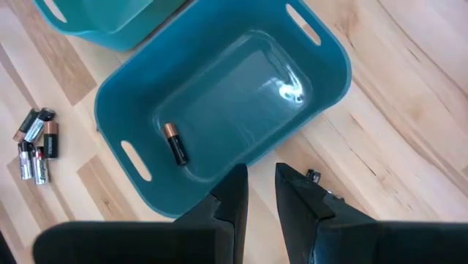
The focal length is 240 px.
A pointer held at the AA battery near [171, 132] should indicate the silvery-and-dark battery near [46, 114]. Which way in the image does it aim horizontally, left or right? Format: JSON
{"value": "left"}

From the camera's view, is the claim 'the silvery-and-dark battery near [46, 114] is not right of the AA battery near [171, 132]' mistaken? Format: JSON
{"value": "no"}

